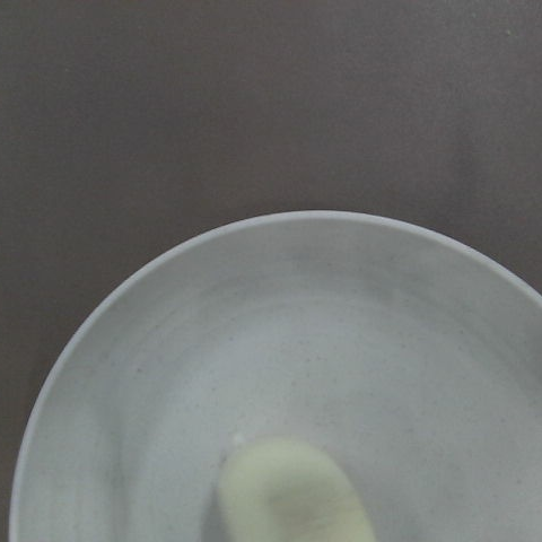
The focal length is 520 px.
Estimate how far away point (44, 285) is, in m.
0.21
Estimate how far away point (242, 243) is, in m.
0.18
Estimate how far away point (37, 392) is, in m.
0.20
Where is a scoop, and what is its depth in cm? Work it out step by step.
Location: (283, 491)
Endpoints: (218, 490), (355, 490)
Size in the image = 355 - 218 = 137 px
Real size: about 4.7 cm
Distance from the camera = focal length * real size / size in the image = 520 * 4.7 / 137 = 17.8 cm
